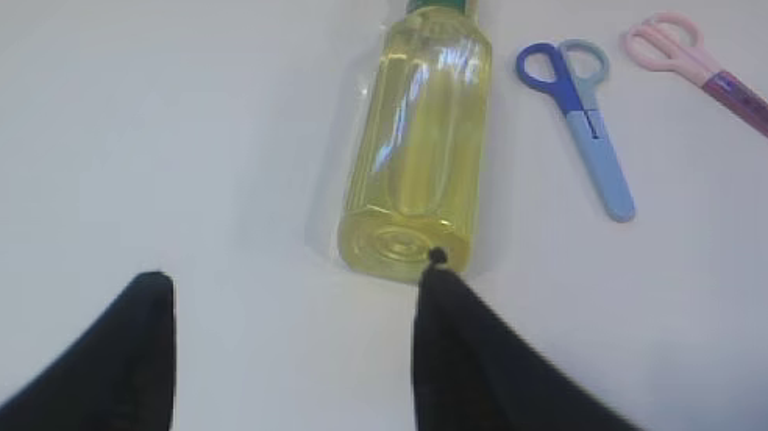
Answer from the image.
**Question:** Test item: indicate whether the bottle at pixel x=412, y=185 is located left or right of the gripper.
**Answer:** right

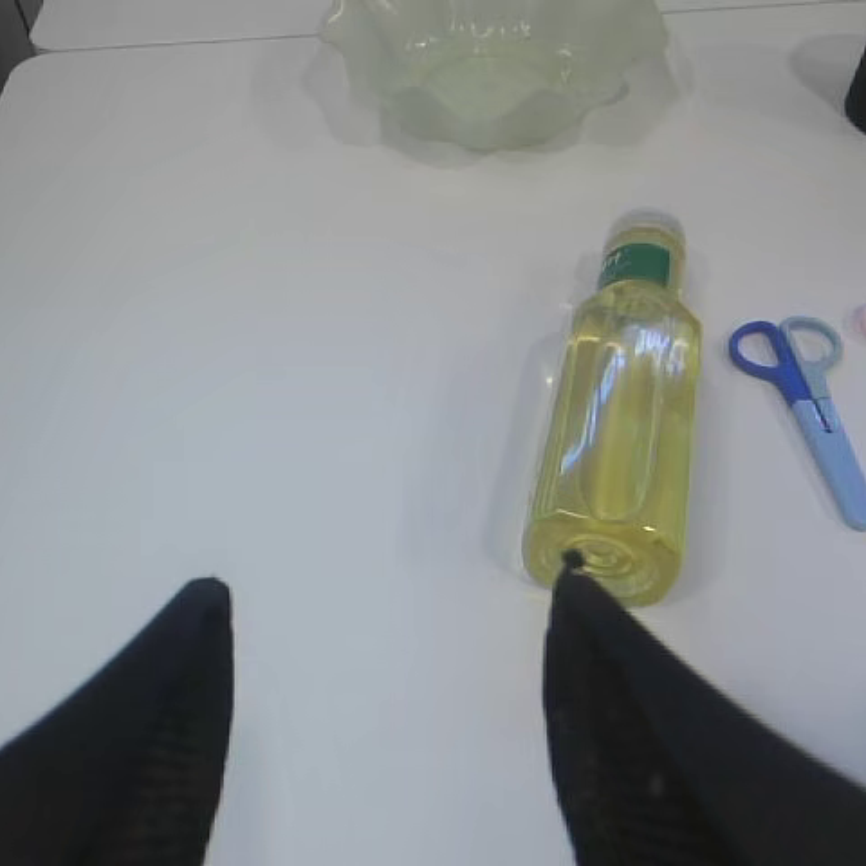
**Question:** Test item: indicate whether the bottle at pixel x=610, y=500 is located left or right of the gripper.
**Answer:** right

